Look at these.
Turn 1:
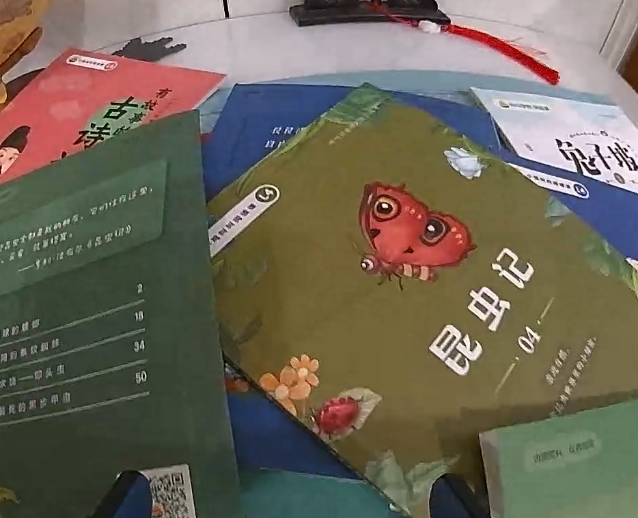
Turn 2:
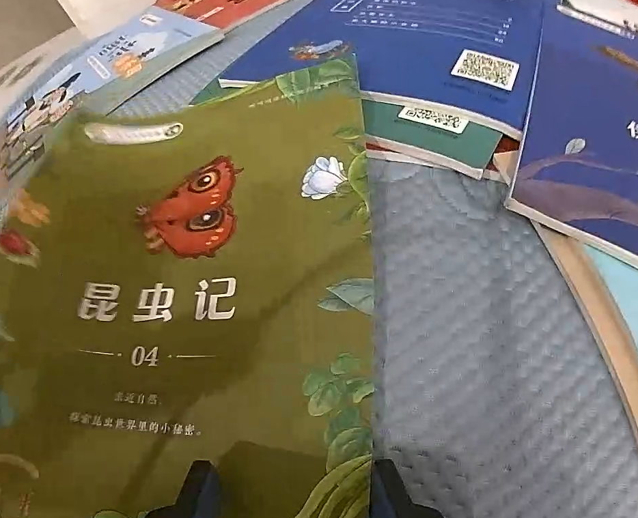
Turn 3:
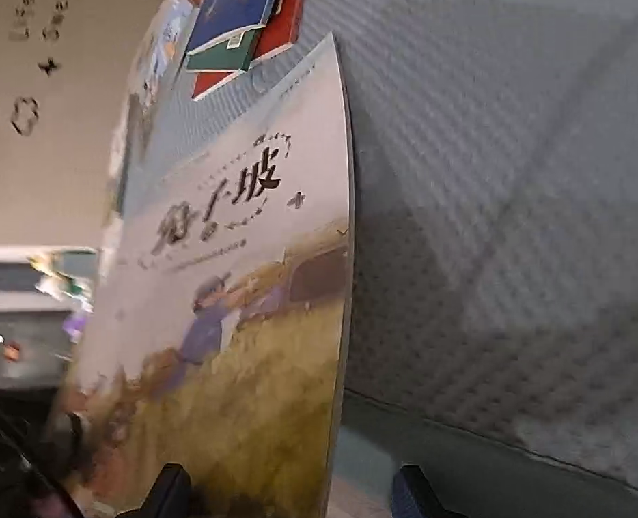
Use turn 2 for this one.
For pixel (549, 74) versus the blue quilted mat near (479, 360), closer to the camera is the blue quilted mat near (479, 360).
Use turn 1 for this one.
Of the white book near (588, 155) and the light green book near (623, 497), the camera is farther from the white book.
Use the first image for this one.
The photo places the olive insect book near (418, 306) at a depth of 15.9 centimetres.
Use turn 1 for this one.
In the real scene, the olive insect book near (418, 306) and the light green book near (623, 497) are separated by 11.5 centimetres, point to point.
